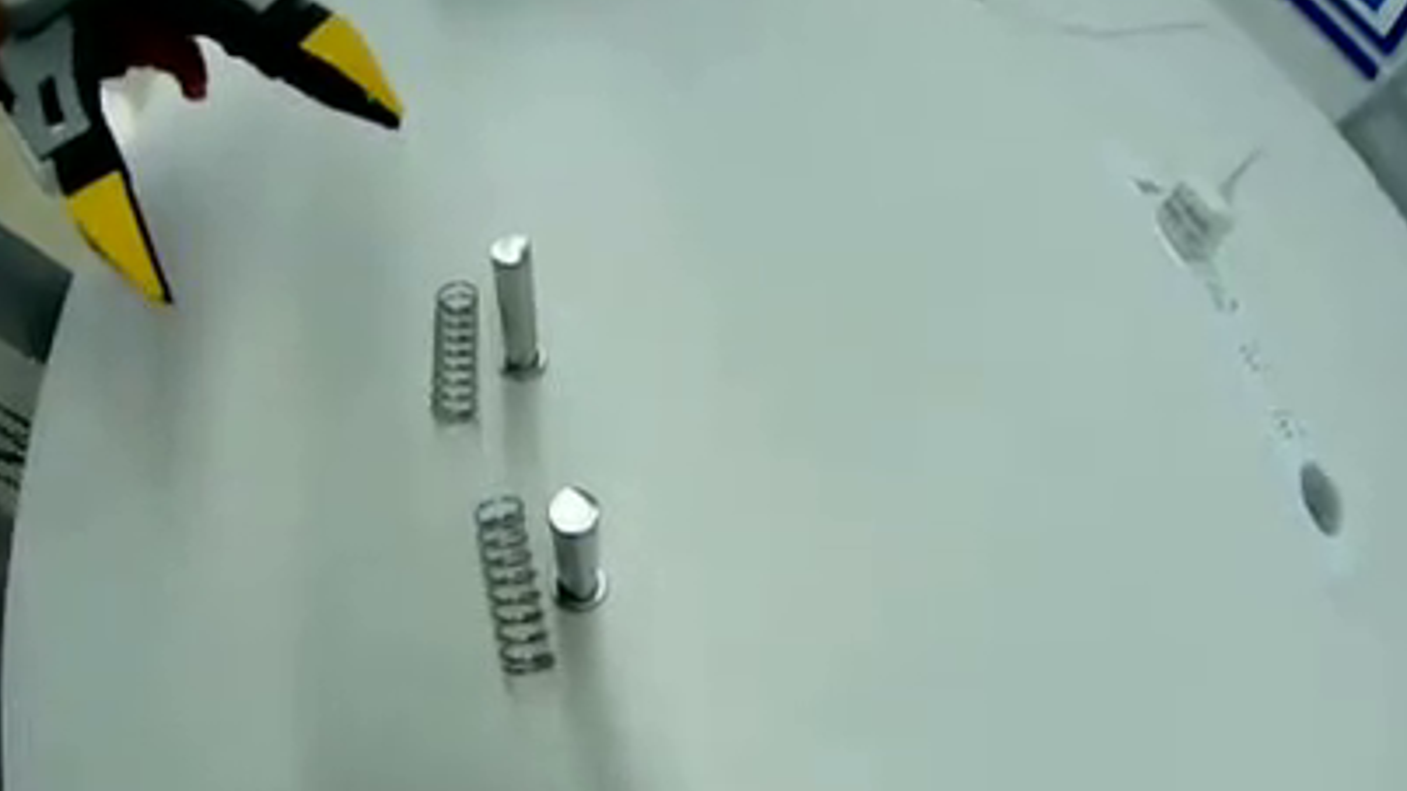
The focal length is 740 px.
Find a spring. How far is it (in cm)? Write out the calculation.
Pixel: (502, 526)
Opposite edges: (495, 497), (528, 669)
Apparent span = √((528 − 495)² + (669 − 497)²) = 175 px
Physical span ≈ 5.5 cm
Depth = focal length × physical span ÷ apparent span = 740 × 5.5 ÷ 175 = 23.3 cm
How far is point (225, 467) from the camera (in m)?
0.227
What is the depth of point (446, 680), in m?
0.207
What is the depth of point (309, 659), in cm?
20.4
